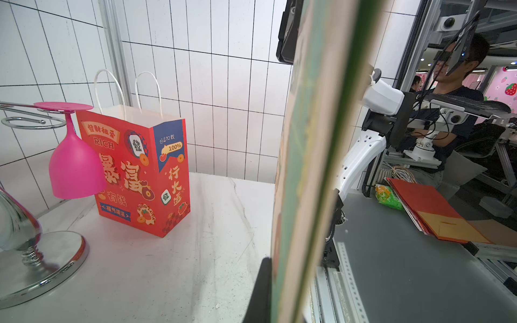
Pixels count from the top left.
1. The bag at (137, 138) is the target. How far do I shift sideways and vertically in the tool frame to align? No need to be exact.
27 centimetres to the left and 4 centimetres down
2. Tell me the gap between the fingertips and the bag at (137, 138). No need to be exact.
40 centimetres
